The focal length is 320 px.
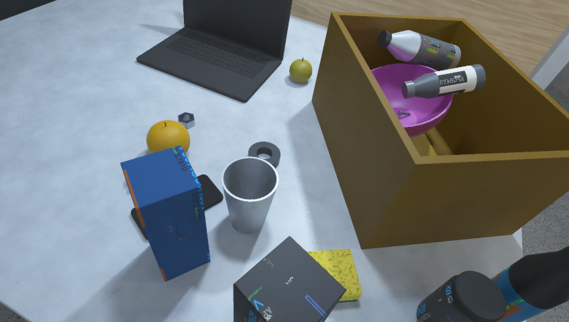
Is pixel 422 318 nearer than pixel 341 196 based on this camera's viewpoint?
Yes

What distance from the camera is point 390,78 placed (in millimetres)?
695

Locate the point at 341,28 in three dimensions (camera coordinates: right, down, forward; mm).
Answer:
(105, -245, 597)

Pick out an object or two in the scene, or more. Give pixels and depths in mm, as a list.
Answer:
- bottle (420, 49): 631 mm
- laptop (225, 45): 905 mm
- box (170, 209): 358 mm
- cup (249, 186): 542 mm

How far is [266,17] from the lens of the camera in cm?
83.3

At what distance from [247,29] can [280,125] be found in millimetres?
323

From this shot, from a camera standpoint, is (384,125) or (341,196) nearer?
(384,125)

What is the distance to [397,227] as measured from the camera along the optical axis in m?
0.502

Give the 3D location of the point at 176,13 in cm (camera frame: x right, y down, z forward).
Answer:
(-34.2, -46.5, 102.1)

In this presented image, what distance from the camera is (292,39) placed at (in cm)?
100.0

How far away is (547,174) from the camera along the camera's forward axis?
45.1 centimetres

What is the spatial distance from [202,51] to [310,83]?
0.995 ft

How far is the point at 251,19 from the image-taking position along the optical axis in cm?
85.2

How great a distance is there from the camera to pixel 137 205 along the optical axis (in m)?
0.332

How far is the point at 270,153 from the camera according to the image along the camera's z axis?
65.6 cm

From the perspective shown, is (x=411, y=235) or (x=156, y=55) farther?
(x=156, y=55)

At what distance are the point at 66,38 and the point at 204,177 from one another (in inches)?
24.32

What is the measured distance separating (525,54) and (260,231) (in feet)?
2.901
